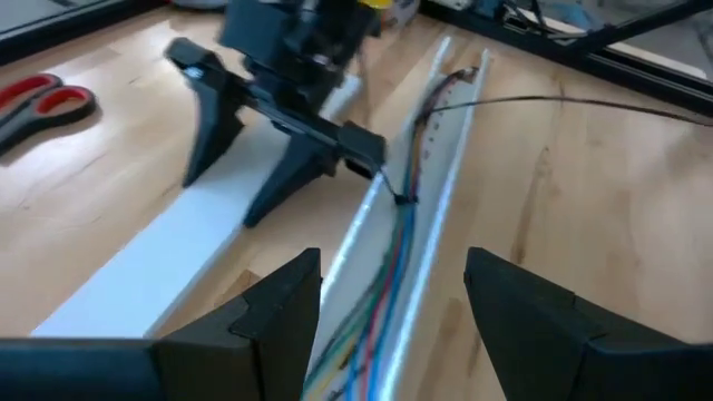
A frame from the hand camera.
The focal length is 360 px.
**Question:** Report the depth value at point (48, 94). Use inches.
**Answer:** 12 inches

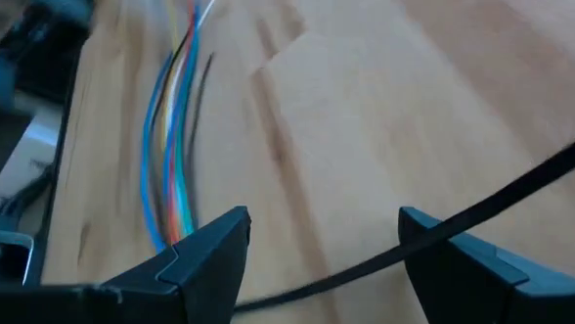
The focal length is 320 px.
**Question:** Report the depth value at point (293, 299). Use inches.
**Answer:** 5 inches

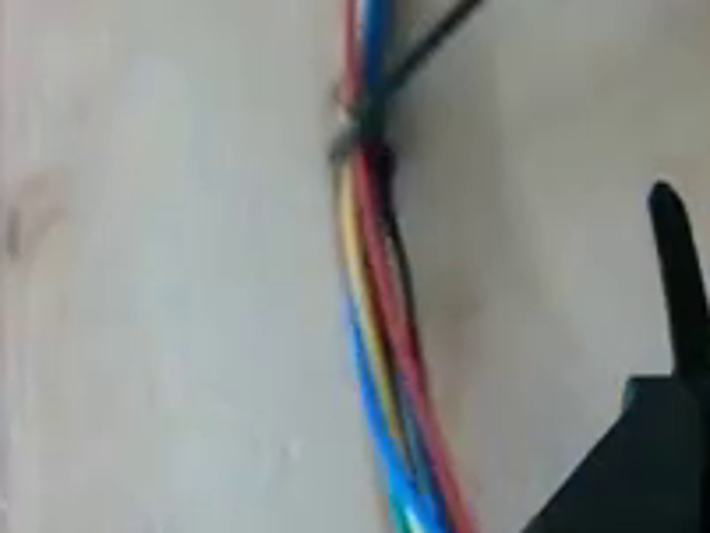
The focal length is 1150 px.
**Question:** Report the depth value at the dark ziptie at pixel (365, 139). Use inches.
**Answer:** 10 inches

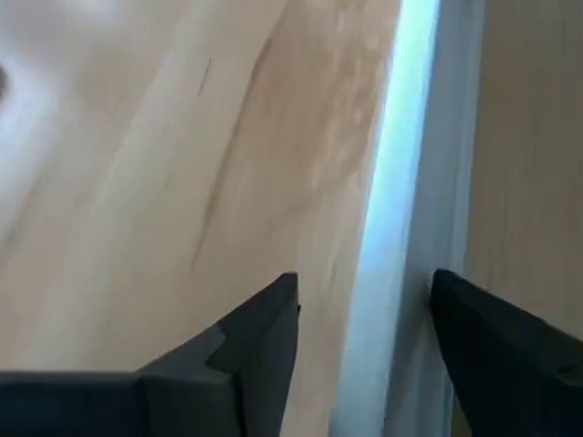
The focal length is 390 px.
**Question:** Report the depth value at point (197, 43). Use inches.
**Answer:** 7 inches

